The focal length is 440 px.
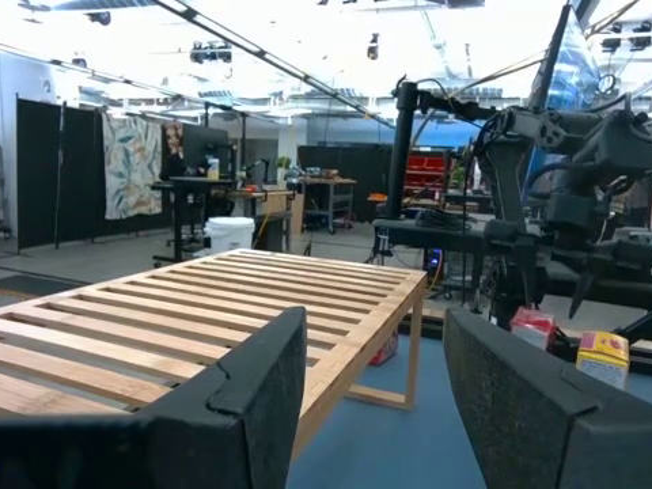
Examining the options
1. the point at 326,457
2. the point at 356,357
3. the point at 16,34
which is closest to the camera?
the point at 356,357

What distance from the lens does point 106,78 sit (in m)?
4.585

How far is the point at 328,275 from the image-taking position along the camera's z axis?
47.4 cm

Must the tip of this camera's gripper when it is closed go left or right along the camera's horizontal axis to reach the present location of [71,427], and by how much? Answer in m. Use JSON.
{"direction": "left", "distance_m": 0.033}

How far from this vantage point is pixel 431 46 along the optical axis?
4.343 metres

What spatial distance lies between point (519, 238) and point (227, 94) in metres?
4.617

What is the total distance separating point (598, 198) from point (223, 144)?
12.904ft

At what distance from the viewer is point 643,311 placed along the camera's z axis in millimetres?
1004

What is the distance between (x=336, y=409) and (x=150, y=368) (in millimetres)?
328

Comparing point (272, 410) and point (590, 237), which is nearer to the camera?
point (272, 410)

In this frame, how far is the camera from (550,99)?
2.975 ft

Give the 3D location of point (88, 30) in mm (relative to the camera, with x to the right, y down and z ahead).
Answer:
(-2364, -2135, 4425)

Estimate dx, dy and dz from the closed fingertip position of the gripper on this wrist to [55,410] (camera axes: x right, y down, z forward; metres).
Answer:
(-0.128, 0.050, 0.078)

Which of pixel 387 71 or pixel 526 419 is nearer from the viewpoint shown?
pixel 526 419

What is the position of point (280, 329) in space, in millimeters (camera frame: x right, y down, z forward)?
(-9, 17, 90)

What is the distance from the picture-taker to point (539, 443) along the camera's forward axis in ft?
0.210

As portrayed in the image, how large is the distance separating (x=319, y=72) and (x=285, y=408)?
4.786 metres

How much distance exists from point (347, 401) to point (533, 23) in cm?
448.1

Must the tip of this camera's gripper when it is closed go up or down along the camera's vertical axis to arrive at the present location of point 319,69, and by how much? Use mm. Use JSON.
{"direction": "up", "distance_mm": 1804}

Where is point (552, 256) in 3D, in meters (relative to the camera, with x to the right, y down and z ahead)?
(0.280, 0.014, 0.536)

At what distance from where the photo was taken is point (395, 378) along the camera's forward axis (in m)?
0.594

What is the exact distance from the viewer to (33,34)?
14.256ft

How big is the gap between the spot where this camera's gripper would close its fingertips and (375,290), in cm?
31.4

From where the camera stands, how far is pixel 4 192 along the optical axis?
4126 mm

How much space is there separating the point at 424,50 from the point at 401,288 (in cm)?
451.5

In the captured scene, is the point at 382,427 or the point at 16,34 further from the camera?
the point at 16,34

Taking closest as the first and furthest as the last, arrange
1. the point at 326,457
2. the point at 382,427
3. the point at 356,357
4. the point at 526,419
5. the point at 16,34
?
the point at 526,419 → the point at 356,357 → the point at 326,457 → the point at 382,427 → the point at 16,34
